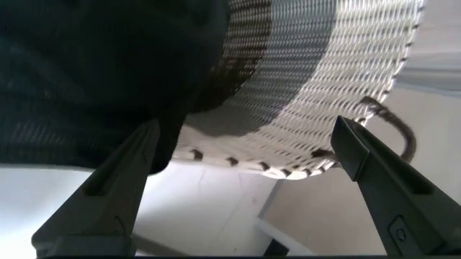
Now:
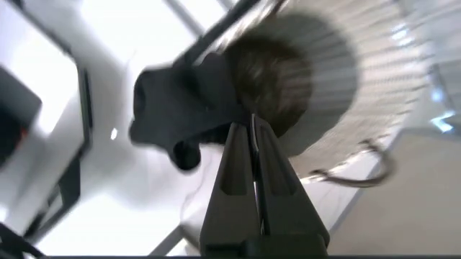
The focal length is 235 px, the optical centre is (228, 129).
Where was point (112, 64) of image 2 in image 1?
out of view
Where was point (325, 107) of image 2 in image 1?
[290, 52]
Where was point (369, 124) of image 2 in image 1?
[361, 75]
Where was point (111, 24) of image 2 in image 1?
out of view
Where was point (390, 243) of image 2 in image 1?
[333, 188]
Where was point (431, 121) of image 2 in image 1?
hidden
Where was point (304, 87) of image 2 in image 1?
[258, 24]
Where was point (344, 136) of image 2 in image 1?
[331, 92]
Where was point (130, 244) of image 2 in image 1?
out of view
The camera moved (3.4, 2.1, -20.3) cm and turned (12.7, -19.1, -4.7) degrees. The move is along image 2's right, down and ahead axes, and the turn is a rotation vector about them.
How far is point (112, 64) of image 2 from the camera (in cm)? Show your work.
Match in image 1: out of view, so can't triangulate
Depth ≈ 67.7 cm
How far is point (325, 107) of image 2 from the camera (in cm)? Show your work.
Match in image 1: (290, 52)
Lens distortion: small
Corrected for the turn = (290, 52) rotated by (-12.7, 19.1, 4.7) degrees = (385, 109)
Disparity in x = 385 − 325 = 60 px
Pixels from centre = 385 − 228 = 157 px
Depth = (focal length × move right − pixels from centre × move ahead) / disparity = (235 × 3.4 − 157 × (-20.3)) / 60 = (799 − (-3187.1)) / 60 = 3986.1 / 60 = 66.4 cm
